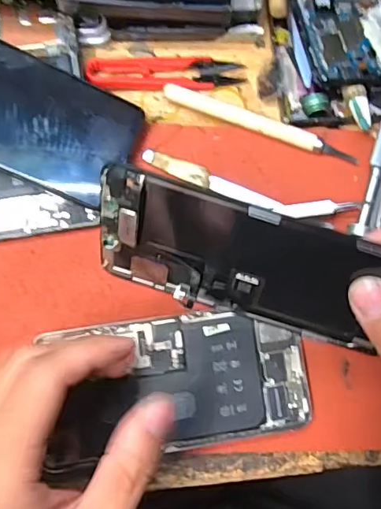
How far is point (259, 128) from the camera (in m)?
0.312
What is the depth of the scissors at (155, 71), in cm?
32.4
